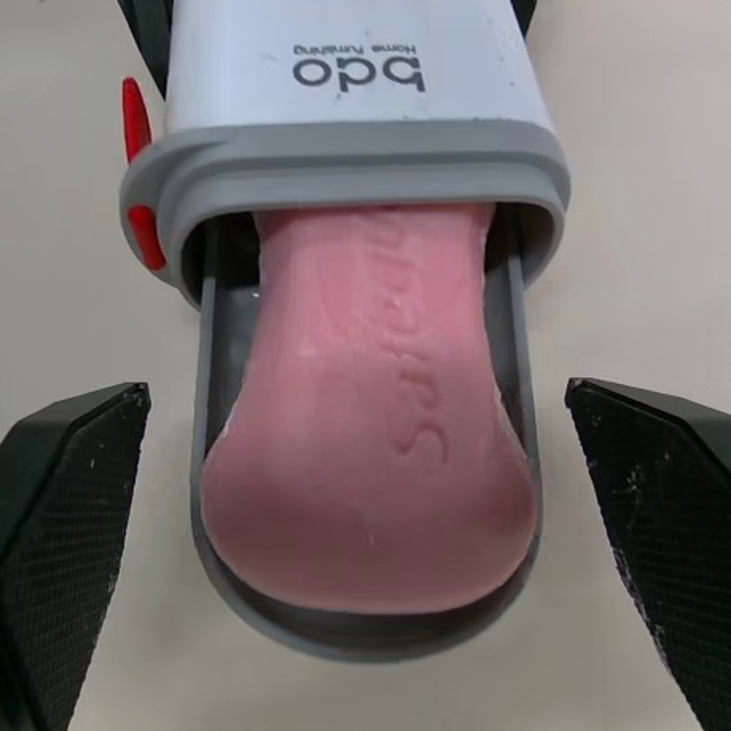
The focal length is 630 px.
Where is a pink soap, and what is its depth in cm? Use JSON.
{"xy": [367, 488], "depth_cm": 8.6}
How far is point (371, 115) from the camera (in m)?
0.10
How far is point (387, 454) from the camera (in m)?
0.09
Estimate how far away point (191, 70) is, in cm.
10.8
